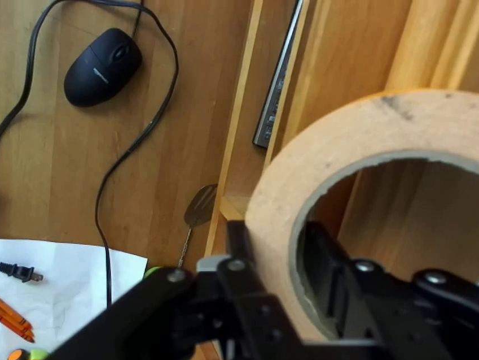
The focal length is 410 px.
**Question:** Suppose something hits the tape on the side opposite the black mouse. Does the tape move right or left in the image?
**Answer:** Left

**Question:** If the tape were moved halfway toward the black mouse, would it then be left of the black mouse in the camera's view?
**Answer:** No

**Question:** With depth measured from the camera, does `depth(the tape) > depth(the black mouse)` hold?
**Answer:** No

